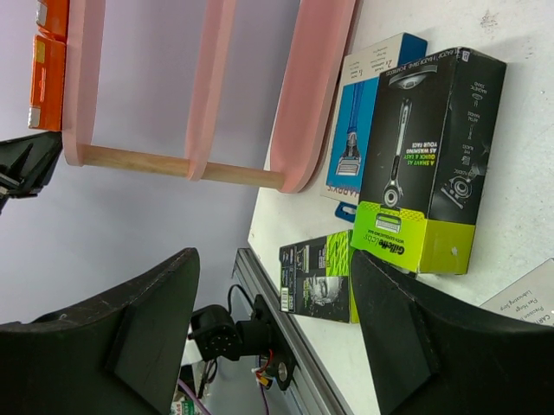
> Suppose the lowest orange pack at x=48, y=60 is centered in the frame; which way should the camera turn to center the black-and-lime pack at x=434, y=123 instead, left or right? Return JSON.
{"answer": "right"}
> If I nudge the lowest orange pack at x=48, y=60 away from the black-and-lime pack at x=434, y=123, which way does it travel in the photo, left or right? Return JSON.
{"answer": "left"}
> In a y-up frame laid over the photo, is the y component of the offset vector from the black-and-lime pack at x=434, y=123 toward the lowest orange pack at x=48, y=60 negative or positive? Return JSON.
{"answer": "positive"}
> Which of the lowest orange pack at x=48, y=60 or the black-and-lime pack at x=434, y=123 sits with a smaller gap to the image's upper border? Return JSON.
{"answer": "the lowest orange pack"}
